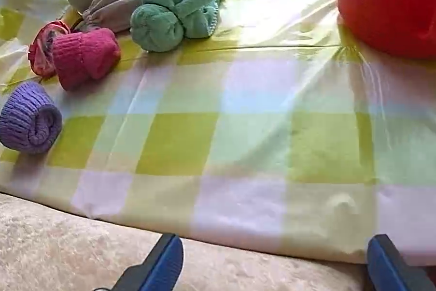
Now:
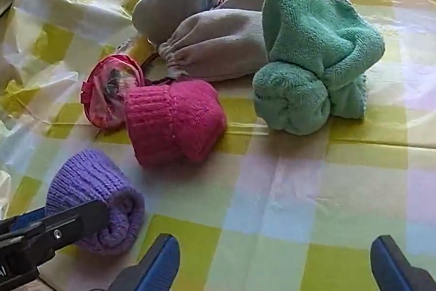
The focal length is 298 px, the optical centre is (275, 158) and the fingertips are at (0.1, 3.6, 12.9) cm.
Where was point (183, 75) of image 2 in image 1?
[96, 28]
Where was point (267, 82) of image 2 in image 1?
[135, 16]
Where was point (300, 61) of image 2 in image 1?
[157, 1]
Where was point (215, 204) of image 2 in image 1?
[104, 103]
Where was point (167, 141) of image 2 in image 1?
[77, 66]
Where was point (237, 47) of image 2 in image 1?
[132, 3]
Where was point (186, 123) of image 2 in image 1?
[89, 51]
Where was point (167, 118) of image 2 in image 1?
[77, 50]
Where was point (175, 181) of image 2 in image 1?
[84, 96]
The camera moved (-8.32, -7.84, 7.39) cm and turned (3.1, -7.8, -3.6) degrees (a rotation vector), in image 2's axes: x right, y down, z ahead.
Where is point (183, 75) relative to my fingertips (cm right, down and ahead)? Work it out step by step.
Match in image 1: (96, 28)
Lens distortion: too large to triangulate
Estimated depth ≈ 25.4 cm
Right of the camera ≈ -8.4 cm
Down from the camera ≈ -7.6 cm
From the fingertips = (right, down, depth) - fingertips = (-8.4, -7.6, 25.4) - (0.1, 3.6, 12.9) = (-8.5, -11.2, 12.5) cm
Would the fingertips close on that exact spot? no
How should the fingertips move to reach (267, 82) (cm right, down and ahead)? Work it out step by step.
Match in image 1: (135, 16)
Lens distortion: too large to triangulate
Estimated depth ≈ 18.1 cm
Right of the camera ≈ -0.5 cm
Down from the camera ≈ -4.8 cm
From the fingertips = (right, down, depth) - fingertips = (-0.5, -4.8, 18.1) - (0.1, 3.6, 12.9) = (-0.6, -8.4, 5.2) cm
Would the fingertips close on that exact spot? no
